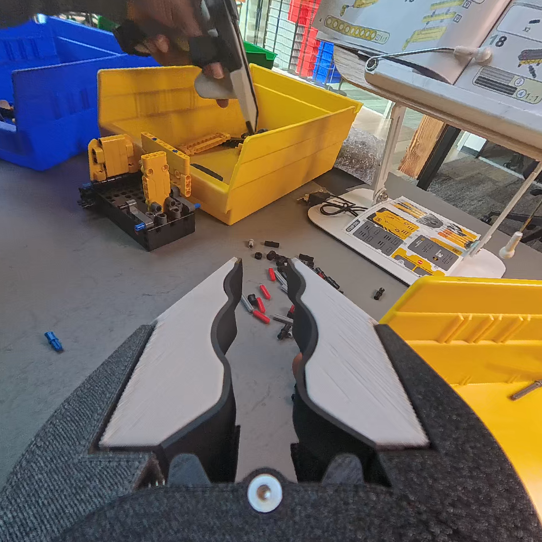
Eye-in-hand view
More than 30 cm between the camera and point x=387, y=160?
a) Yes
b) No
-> a) Yes
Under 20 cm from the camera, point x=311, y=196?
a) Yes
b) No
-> b) No
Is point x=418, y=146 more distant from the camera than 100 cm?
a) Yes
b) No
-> a) Yes
